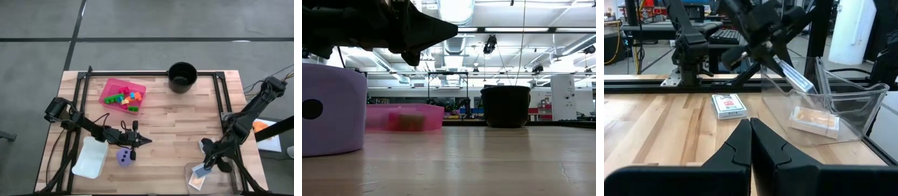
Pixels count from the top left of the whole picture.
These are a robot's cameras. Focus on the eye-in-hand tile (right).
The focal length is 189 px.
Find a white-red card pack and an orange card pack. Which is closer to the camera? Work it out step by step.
White-red card pack: at (728, 105), depth ~ 43.9 cm
Orange card pack: at (814, 120), depth ~ 33.4 cm
Compare the depths: 33.4 < 43.9
Closer: orange card pack
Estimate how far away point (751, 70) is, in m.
0.539
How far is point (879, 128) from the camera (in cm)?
182.8
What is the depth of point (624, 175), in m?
0.035
